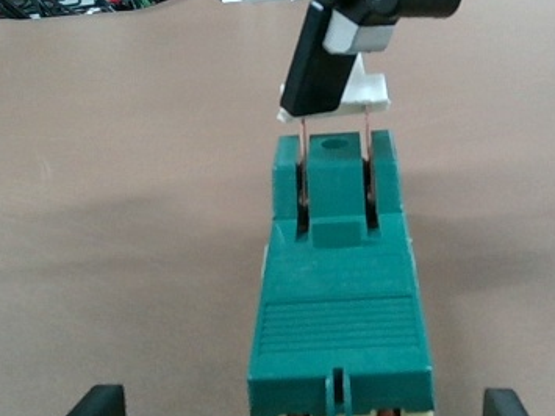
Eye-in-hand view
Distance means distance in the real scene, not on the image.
the point at (x=125, y=147) / the point at (x=421, y=102) distance - 6.9 inches
depth reading for the point at (x=207, y=105) - 15.6 inches
camera depth of the load switch located at (x=340, y=310) - 6.1 inches
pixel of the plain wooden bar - Not visible
